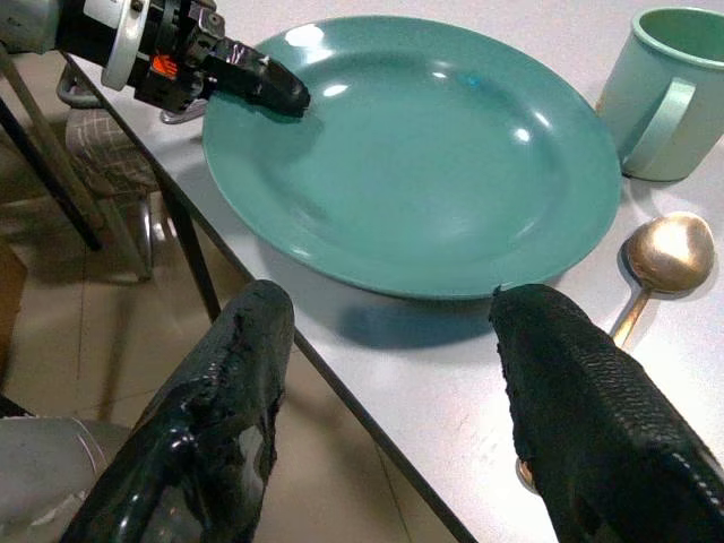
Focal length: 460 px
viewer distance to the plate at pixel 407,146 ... 28.5 centimetres.
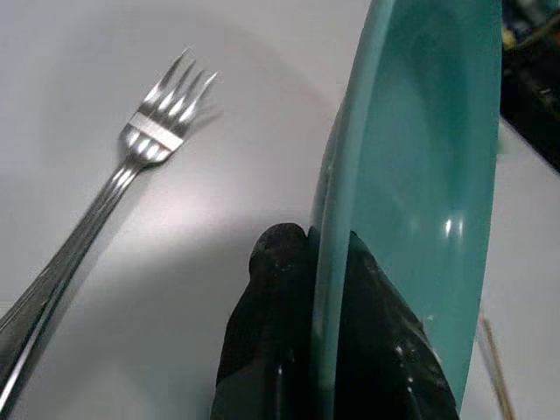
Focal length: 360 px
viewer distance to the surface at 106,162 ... 16.0 centimetres.
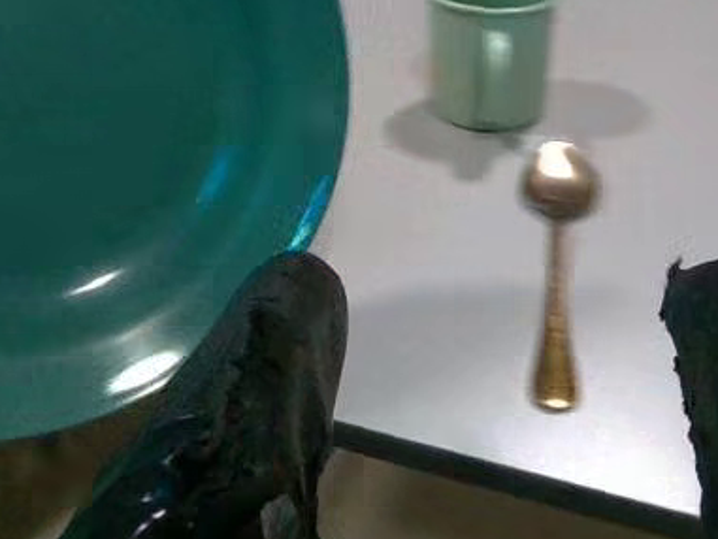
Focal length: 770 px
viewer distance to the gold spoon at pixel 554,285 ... 34.7 centimetres.
